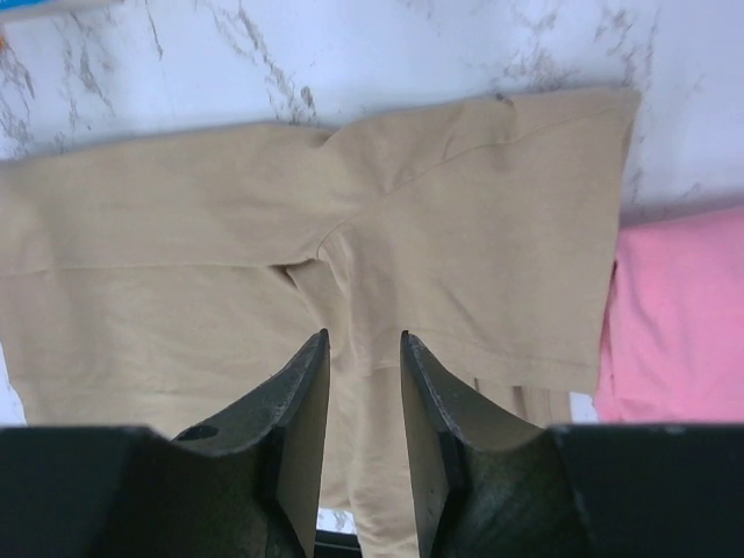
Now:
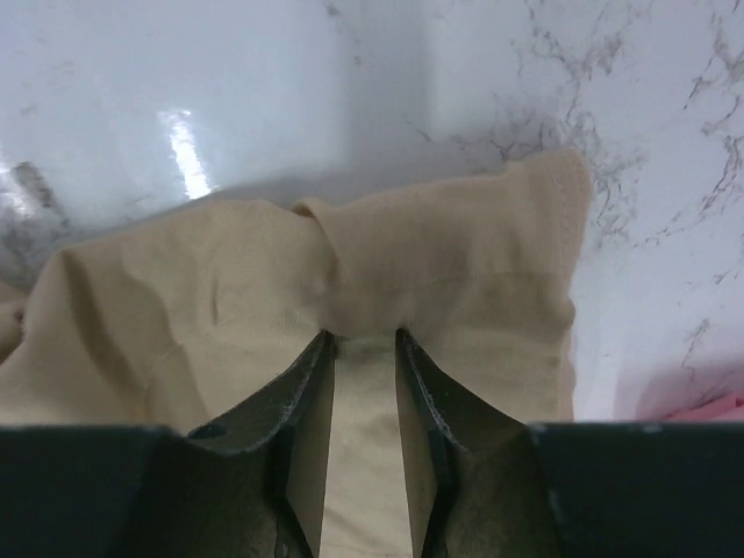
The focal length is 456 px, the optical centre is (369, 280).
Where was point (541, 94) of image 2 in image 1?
[520, 41]
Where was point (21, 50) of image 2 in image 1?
[315, 41]
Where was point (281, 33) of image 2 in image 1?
[409, 26]
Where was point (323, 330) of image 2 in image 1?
moved
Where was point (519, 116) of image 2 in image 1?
[511, 52]
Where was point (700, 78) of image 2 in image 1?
[599, 27]
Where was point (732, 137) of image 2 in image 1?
[625, 55]
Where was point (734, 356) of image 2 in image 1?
[667, 195]
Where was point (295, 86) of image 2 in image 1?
[413, 47]
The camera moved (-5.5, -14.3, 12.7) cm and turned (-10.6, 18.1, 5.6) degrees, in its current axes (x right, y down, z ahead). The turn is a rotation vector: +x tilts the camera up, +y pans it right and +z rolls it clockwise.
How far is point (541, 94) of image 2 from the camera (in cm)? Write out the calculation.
In image 1: (520, 41)
Lens distortion: small
Without the rotation = (520, 41) rotated by (10.6, -18.1, -5.6) degrees = (350, -73)
Disparity in x = 350 - 541 = -191 px
Pixels from centre = 350 - 369 = -19 px
Depth = (focal length × move right - pixels from centre × move ahead) / disparity = (456 × (-5.5) - (-19) × 12.7) / (-191) = (-2508 - (-241.3)) / (-191) = -2266.7 / (-191) = 11.9 cm
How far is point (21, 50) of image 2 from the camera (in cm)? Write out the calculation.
In image 1: (315, 41)
Lens distortion: small
Without the rotation = (315, 41) rotated by (10.6, -18.1, -5.6) degrees = (103, -100)
Disparity in y = -100 - 50 = -150 px
Pixels from centre = -100 - 280 = -380 px
Depth = (focal length × move down - pixels from centre × move ahead) / disparity = (456 × (-14.3) - (-380) × 12.7) / (-150) = (-6520.8 - (-4826)) / (-150) = -1694.8 / (-150) = 11.3 cm
